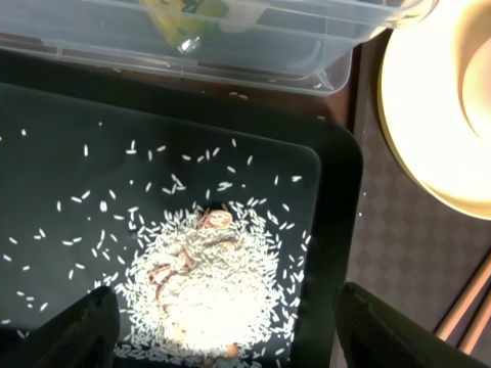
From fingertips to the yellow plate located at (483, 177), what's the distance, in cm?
26.8
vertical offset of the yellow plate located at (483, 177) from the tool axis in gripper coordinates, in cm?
3.7 down
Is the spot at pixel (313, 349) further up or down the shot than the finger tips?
down
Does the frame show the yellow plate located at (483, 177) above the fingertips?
yes
